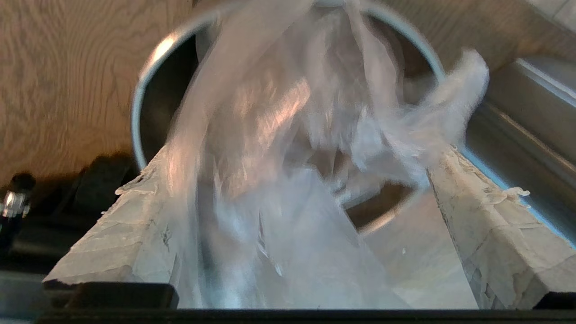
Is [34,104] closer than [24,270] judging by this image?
No

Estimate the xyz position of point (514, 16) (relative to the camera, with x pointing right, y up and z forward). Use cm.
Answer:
(33.9, 22.2, 42.8)

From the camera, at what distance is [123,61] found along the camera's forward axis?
16.41 inches

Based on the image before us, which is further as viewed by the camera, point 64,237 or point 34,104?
point 34,104

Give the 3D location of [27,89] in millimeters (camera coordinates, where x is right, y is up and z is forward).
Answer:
(-384, 113, 430)

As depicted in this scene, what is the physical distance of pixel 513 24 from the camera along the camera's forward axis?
43.5 cm

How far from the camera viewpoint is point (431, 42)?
1.456ft

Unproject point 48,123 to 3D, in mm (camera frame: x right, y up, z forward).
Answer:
(-383, 69, 465)

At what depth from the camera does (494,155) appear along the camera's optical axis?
469mm

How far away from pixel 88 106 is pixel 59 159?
0.131 metres

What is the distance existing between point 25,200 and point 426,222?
775mm

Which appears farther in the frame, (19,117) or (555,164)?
(19,117)

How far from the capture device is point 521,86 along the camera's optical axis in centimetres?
44.8

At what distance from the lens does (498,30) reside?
43.8 cm

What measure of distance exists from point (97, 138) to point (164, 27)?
8.98 inches

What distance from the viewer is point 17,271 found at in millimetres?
325

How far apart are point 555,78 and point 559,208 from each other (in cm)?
19.8

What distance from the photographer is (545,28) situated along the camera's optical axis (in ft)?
1.450

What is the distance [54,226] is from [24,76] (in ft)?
0.742

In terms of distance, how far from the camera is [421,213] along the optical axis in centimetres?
70.6

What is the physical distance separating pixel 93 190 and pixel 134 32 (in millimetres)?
238
